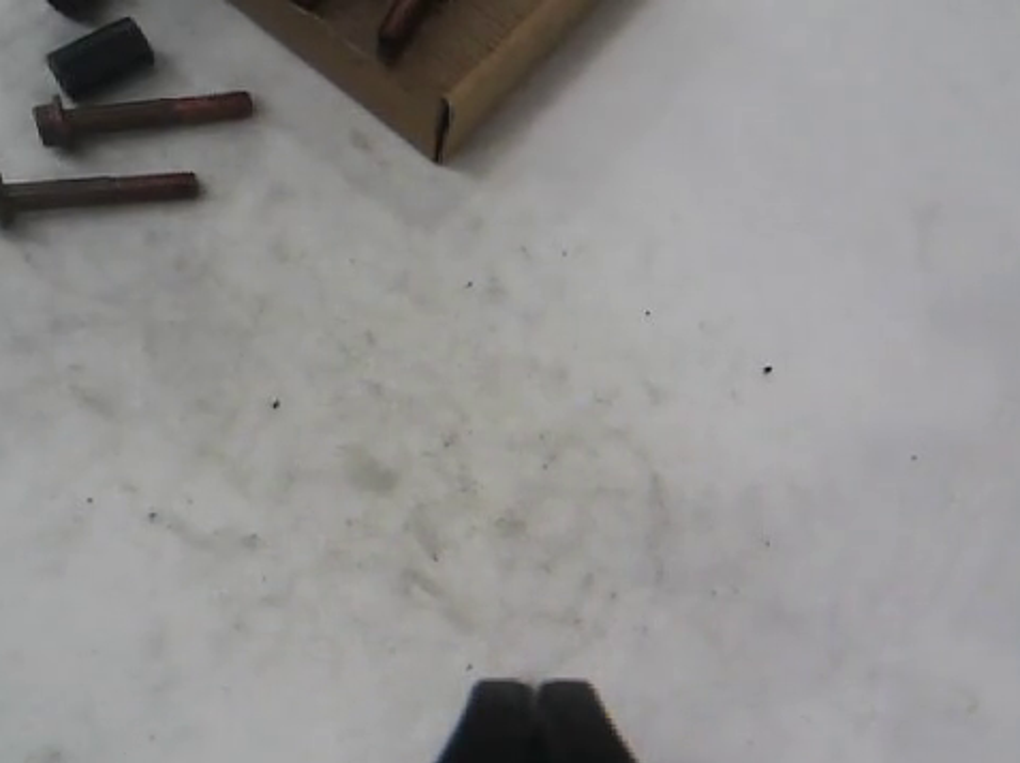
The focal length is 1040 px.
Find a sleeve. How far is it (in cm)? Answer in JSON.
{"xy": [99, 54], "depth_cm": 37.6}
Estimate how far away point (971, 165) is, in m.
0.435
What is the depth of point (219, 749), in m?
0.336
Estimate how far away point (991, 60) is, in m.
0.450
